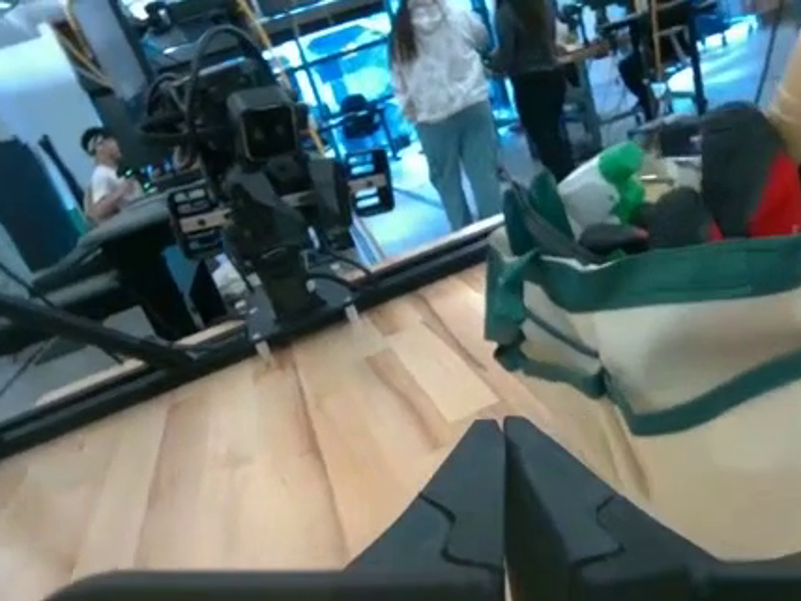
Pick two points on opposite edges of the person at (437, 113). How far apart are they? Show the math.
Actual span ≈ 46.1 cm
Endpoints: (407, 116), (491, 110)
Span in pixels = sqrt((491 - 407)^2 + (116 - 110)^2) = 84 px
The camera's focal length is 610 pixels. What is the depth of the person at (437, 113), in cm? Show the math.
Depth = focal length * actual span / span in pixels = 610 * 46.1 / 84 = 334.8 cm
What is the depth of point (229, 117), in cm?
51.0
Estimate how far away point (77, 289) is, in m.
1.121
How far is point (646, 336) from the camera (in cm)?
21.9
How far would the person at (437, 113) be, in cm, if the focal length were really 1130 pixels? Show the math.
Depth = focal length * actual span / span in pixels = 1130 * 46.1 / 84 = 620.2 cm
